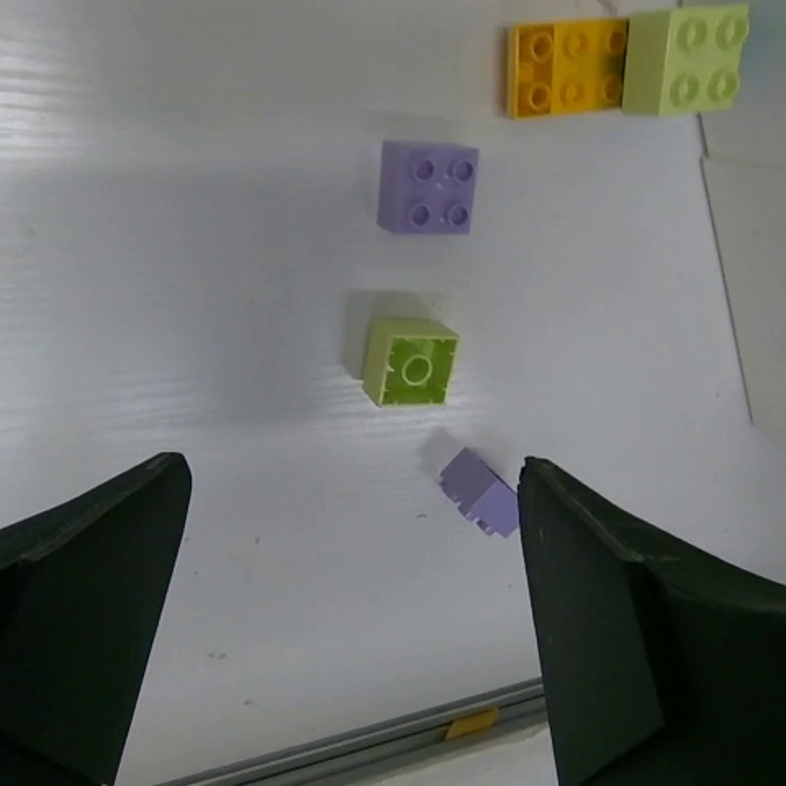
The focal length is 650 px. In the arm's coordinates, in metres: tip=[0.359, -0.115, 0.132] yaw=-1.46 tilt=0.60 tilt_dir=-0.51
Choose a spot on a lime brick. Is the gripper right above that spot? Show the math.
Lime brick: pixel (686, 49)
Going straight down, the gripper lands at: (243, 329)
Offset right in the image: about 0.137 m
Offset up in the image: about 0.096 m
Image right, in the arm's axes = (cos(yaw), sin(yaw)) = (cos(-1.46), sin(-1.46)) = (0.111, -0.994)
Image up, in the arm's axes = (-sin(yaw), cos(yaw)) = (0.994, 0.111)
Move = offset right * image right + offset up * image up = 0.137 * (0.111, -0.994) + 0.096 * (0.994, 0.111) = (0.111, -0.126) m
Target = tip + move = (0.359, -0.115) + (0.111, -0.126) = (0.470, -0.241) m
Length of the move = sqrt(0.111^2 + (-0.126)^2) = 0.168 m
Lined up (within 0.02 m)? 0.168 >= 0.02, so no
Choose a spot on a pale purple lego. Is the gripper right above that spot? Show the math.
Pale purple lego: pixel (478, 492)
Going straight down, the gripper lands at: (243, 329)
Offset right in the image: about 0.097 m
Offset up in the image: about -0.081 m
Image right, in the arm's axes = (cos(yaw), sin(yaw)) = (cos(-1.46), sin(-1.46)) = (0.111, -0.994)
Image up, in the arm's axes = (-sin(yaw), cos(yaw)) = (0.994, 0.111)
Move = offset right * image right + offset up * image up = 0.097 * (0.111, -0.994) + (-0.081) * (0.994, 0.111) = (-0.070, -0.105) m
Target = tip + move = (0.359, -0.115) + (-0.070, -0.105) = (0.289, -0.220) m
Length of the move = sqrt((-0.070)^2 + (-0.105)^2) = 0.126 m
Lined up (within 0.02 m)? 0.126 >= 0.02, so no
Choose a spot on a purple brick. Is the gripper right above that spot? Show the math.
Purple brick: pixel (428, 179)
Going straight down, the gripper lands at: (243, 329)
Offset right in the image: about 0.064 m
Offset up in the image: about 0.055 m
Image right, in the arm's axes = (cos(yaw), sin(yaw)) = (cos(-1.46), sin(-1.46)) = (0.111, -0.994)
Image up, in the arm's axes = (-sin(yaw), cos(yaw)) = (0.994, 0.111)
Move = offset right * image right + offset up * image up = 0.064 * (0.111, -0.994) + 0.055 * (0.994, 0.111) = (0.062, -0.058) m
Target = tip + move = (0.359, -0.115) + (0.062, -0.058) = (0.421, -0.173) m
Length of the move = sqrt(0.062^2 + (-0.058)^2) = 0.085 m
Lined up (within 0.02 m)? 0.085 >= 0.02, so no
